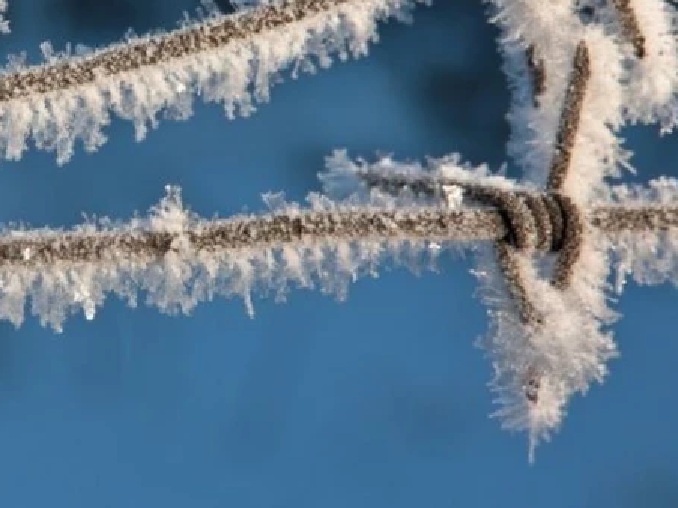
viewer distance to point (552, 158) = 7.9in
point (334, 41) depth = 7.7in
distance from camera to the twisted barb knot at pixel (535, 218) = 7.7in
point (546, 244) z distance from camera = 7.7in
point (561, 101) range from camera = 8.1in
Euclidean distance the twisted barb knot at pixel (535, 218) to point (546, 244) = 0.1in
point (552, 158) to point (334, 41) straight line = 1.0in
